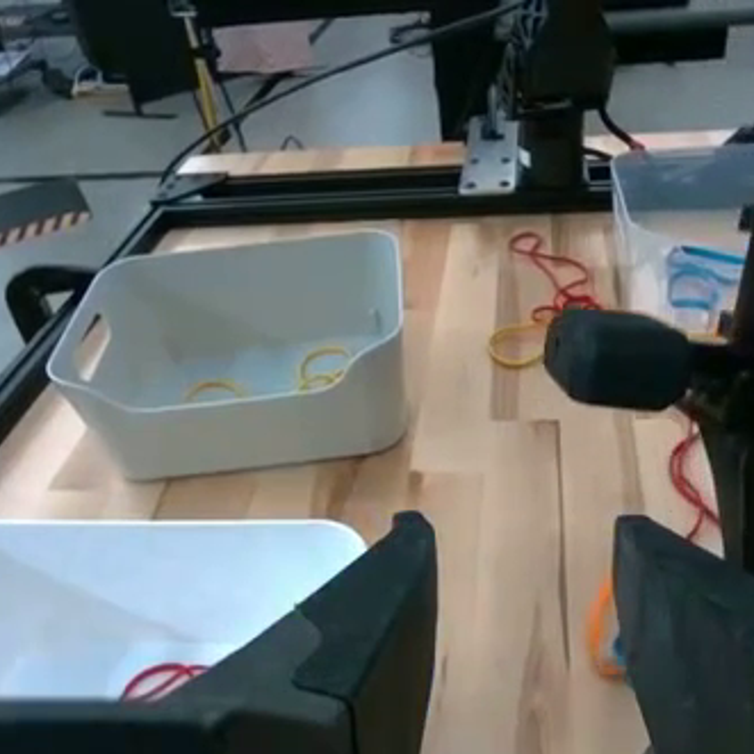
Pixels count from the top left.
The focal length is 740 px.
How wide is the white basket at (212,315), so I know how far to open the claw?
(A) 9.8 centimetres
(B) 19.2 centimetres
B

Camera distance of the white basket at (212,315)?
(A) 96.8 centimetres
(B) 51.1 centimetres
B

